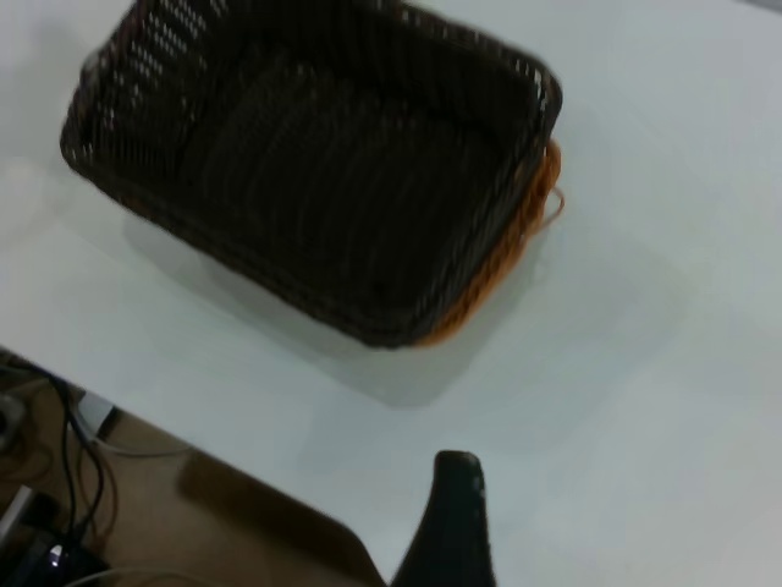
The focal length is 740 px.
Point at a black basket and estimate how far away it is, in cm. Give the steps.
Position in the image: (318, 159)
Edge pixels: (111, 35), (529, 239)
Apparent size = sqrt((529 - 111)**2 + (239 - 35)**2) = 465 px
Actual size ~ 32.6 cm
Depth = focal length * actual size / apparent size = 740 * 32.6 / 465 = 51.9 cm
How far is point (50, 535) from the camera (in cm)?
142.4
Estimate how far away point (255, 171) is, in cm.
56.7
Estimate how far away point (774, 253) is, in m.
0.567
